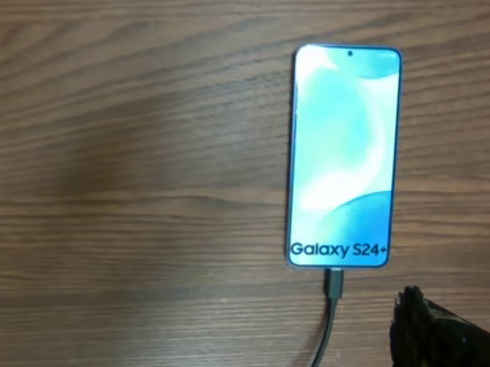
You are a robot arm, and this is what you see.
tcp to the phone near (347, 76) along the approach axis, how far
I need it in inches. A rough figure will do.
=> 9 in.
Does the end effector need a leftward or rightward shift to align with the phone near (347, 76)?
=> Right.
